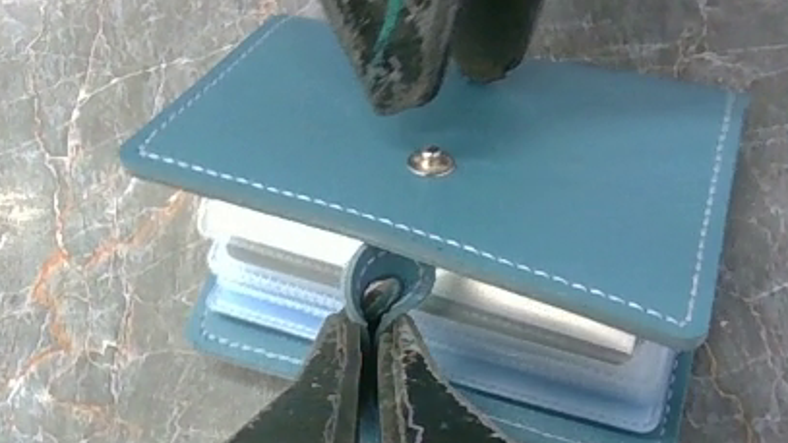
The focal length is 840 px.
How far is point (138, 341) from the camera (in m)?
0.20
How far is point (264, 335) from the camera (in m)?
0.18
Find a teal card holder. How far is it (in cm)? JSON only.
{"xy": [574, 211], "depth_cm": 14.1}
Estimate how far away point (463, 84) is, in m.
0.17
